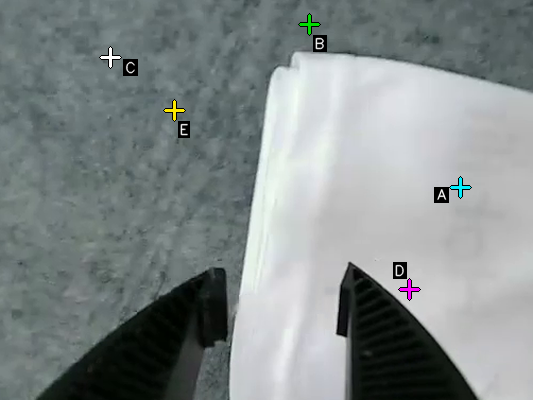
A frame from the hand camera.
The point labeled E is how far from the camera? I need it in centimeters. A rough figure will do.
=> 16
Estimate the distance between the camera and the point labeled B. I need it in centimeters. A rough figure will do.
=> 16
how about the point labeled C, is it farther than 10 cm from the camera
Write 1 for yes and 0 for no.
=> 1
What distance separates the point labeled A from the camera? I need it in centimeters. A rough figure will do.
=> 17
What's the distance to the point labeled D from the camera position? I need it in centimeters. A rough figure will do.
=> 17
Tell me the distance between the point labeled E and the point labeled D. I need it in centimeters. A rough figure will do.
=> 10
